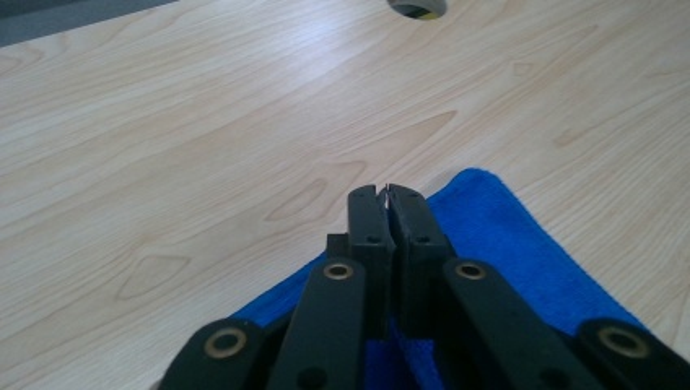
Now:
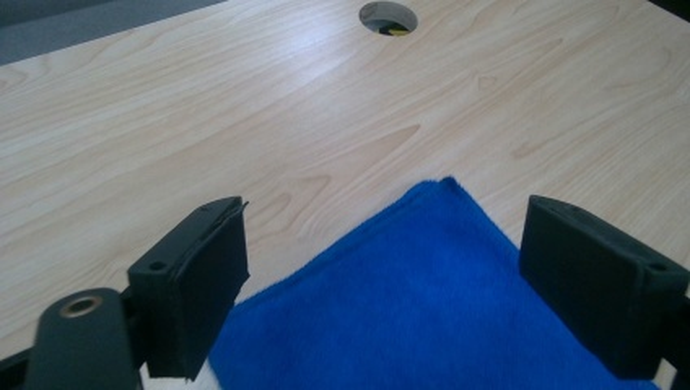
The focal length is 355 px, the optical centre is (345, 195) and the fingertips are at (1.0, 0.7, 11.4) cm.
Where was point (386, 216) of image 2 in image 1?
[430, 204]
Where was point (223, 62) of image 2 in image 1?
[248, 43]
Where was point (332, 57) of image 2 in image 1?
[361, 40]
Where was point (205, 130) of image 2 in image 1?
[233, 113]
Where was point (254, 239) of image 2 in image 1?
[291, 226]
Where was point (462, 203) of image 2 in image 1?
[509, 193]
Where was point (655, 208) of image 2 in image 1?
out of view
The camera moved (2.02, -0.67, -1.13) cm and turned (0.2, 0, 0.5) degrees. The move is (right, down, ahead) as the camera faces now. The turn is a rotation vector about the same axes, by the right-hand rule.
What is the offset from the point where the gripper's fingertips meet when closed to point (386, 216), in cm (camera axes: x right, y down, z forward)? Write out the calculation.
Match in image 1: (430, 204)
Lens distortion: small
Corrected for the turn = (430, 204) rotated by (-0.2, 0, -0.5) degrees = (430, 204)
Parallax in x = 430 - 386 = 44 px
Pixels from centre = 430 - 345 = 85 px
Depth = (focal length * move right - pixels from centre * move ahead) / parallax = (355 * 2.02 - 85 * (-1.13)) / 44 = (717.1 - (-96.05)) / 44 = 813.15 / 44 = 18.5 cm
Right of the camera = (x - centre x) * depth / focal length = (386 - 345) * 18.5 / 355 = 2.1 cm
Down from the camera = (y - centre y) * depth / focal length = (216 - 195) * 18.5 / 355 = 1.1 cm
From the fingertips = (right, down, depth) - fingertips = (2.1, 1.1, 18.5) - (1.0, 0.7, 11.4) = (1.1, 0.4, 7.1) cm
Between the fingers? no
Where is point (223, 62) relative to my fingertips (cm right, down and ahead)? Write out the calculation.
Match in image 1: (248, 43)
Lens distortion: small
Corrected for the turn = (248, 43) rotated by (-0.2, 0, -0.5) degrees = (247, 45)
Parallax in x = 247 - 223 = 24 px
Pixels from centre = 247 - 345 = -98 px
Depth = (focal length * move right - pixels from centre * move ahead) / parallax = (355 * 2.02 - (-98) * (-1.13)) / 24 = (717.1 - 110.74) / 24 = 606.36 / 24 = 25.3 cm
Right of the camera = (x - centre x) * depth / focal length = (223 - 345) * 25.3 / 355 = -8.7 cm
Down from the camera = (y - centre y) * depth / focal length = (62 - 195) * 25.3 / 355 = -9.5 cm
From the fingertips = (right, down, depth) - fingertips = (-8.7, -9.5, 25.3) - (1.0, 0.7, 11.4) = (-9.7, -10.2, 13.9) cm
Between the fingers? no
